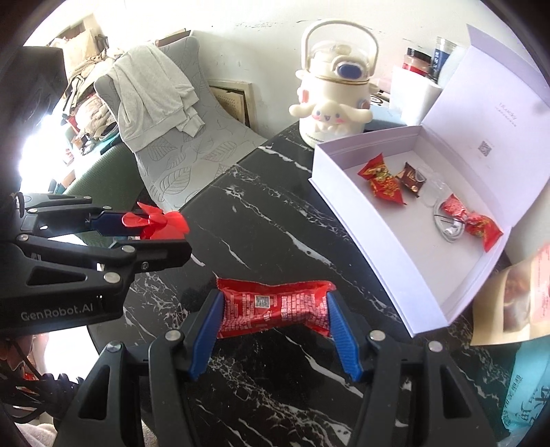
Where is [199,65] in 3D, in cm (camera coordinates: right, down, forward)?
(-29.5, -68.7, 59.3)

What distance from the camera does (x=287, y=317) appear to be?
107 mm

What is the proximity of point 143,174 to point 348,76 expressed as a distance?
2.382 feet

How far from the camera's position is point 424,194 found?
23.5cm

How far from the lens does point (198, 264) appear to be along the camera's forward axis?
0.211 m

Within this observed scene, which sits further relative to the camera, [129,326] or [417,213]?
[417,213]

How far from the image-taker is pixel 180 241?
0.129 metres

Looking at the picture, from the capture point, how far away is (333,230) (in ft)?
0.725

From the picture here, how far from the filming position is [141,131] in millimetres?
561

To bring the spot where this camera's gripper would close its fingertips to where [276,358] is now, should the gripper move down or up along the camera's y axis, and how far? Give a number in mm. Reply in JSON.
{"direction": "down", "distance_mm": 68}

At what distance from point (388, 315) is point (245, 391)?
0.489ft

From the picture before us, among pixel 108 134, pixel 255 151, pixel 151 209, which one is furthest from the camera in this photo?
pixel 108 134

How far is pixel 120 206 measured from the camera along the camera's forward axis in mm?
754

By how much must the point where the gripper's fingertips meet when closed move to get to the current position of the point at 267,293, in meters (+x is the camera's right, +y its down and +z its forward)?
(-0.004, -0.005, -0.013)

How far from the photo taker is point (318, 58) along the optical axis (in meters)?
0.169

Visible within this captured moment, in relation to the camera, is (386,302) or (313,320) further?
(386,302)

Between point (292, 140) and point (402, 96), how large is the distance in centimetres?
24.9

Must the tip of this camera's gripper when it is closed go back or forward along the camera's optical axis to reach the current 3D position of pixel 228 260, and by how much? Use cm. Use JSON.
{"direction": "forward", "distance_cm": 8.2}

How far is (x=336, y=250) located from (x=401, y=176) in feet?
0.482

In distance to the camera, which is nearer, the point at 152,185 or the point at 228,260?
the point at 228,260

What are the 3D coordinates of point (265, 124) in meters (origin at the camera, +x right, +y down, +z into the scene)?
(-0.032, -0.477, 0.806)

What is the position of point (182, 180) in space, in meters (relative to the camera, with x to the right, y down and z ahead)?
(-0.311, -0.195, 0.652)

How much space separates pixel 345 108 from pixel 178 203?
22.50 inches

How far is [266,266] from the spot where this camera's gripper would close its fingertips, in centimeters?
7.8

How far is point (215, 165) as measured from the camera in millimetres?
684

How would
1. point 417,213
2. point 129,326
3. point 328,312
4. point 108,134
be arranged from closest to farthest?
point 328,312, point 129,326, point 417,213, point 108,134

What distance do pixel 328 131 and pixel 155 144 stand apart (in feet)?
2.193
